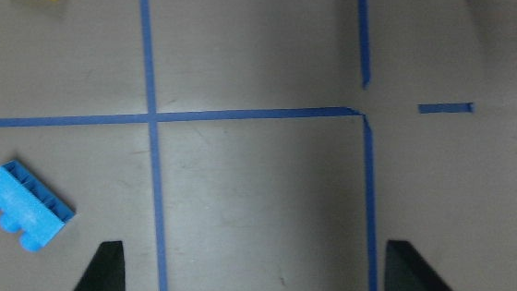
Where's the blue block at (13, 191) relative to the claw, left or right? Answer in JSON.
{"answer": "left"}
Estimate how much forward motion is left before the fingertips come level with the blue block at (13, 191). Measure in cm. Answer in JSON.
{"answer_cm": 30}
